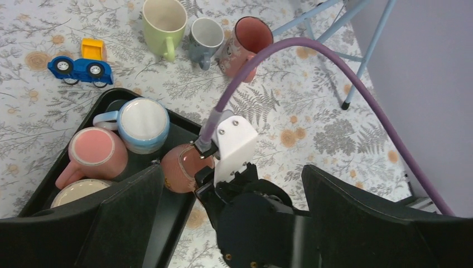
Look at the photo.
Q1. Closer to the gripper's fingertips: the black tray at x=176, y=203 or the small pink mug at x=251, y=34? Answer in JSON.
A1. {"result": "black tray"}

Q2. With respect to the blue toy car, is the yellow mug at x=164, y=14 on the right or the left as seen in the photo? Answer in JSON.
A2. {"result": "right"}

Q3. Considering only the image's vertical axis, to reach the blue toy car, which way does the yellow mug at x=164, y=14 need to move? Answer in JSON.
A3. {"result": "down"}

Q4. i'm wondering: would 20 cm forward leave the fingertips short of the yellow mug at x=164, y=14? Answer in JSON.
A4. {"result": true}

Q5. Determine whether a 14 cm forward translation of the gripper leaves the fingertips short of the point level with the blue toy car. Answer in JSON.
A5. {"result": true}

